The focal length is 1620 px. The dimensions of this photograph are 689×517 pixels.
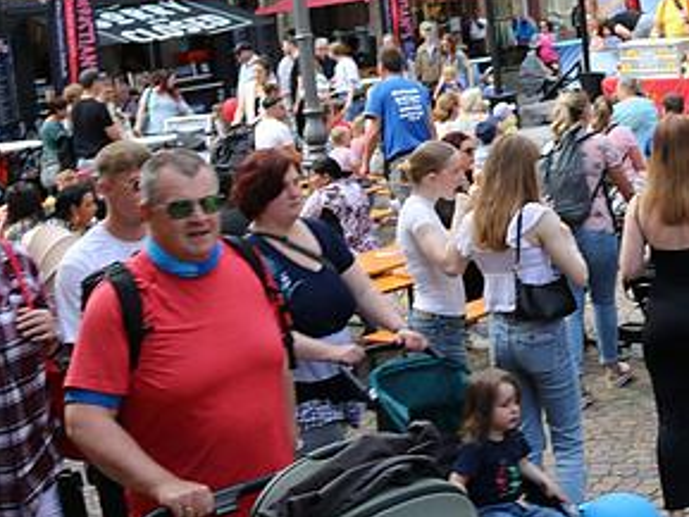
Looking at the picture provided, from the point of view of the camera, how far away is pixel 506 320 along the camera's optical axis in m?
6.77

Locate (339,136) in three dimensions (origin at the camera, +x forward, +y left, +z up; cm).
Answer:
(1490, 4, 112)

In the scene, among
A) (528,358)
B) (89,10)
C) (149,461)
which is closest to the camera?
(149,461)

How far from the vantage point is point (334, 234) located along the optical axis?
5.97 meters

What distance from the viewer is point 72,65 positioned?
80.8 ft

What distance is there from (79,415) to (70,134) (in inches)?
561

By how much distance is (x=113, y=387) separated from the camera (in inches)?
172

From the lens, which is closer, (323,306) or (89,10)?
(323,306)

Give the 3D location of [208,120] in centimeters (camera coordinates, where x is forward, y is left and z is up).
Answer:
(2158, 179, 183)

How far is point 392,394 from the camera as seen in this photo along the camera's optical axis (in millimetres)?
5819

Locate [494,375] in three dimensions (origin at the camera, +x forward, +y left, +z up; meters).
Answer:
(5.75, -0.53, -0.42)

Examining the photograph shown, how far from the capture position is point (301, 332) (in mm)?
5793

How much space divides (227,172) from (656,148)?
35.1 ft

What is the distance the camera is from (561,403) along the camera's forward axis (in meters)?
6.75

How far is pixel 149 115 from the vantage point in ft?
68.5

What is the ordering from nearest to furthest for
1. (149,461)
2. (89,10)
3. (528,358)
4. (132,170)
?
1. (149,461)
2. (132,170)
3. (528,358)
4. (89,10)

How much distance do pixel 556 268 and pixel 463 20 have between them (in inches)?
1346

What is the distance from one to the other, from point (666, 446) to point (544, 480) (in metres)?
1.11

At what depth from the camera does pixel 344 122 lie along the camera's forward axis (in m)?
16.9

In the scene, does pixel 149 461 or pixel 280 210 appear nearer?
pixel 149 461

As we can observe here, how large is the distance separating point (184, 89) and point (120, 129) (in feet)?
29.4

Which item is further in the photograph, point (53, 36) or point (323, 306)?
point (53, 36)

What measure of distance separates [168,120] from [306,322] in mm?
15189
